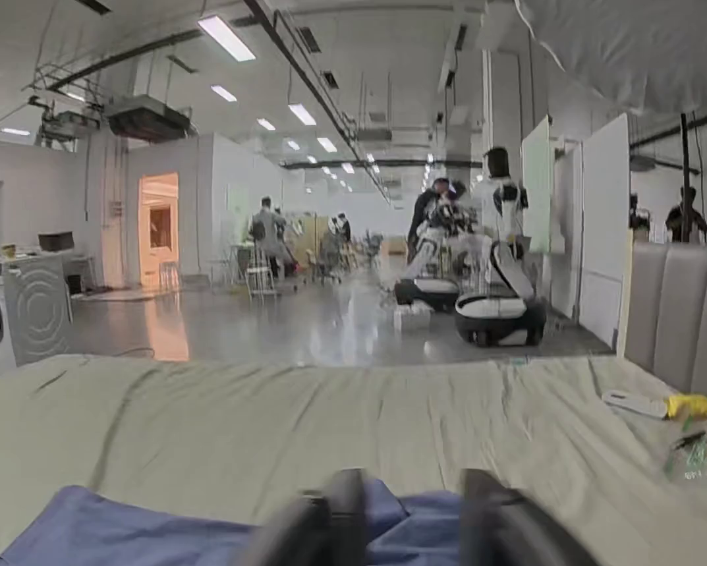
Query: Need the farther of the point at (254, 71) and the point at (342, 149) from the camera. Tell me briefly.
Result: The farther one is the point at (342, 149).
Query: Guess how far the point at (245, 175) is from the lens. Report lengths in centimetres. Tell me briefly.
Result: It's roughly 763 cm from the lens.
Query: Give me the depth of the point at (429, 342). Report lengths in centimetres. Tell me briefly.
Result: About 295 cm.
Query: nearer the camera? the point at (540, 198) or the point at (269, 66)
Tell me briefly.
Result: The point at (540, 198) is closest.
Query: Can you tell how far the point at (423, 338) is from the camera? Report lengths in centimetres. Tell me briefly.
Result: The camera is 310 cm from the point at (423, 338).
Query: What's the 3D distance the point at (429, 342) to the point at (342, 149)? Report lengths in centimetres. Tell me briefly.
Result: Somewhere around 581 cm.
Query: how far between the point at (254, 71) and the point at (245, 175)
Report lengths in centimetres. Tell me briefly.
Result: Just about 216 cm.
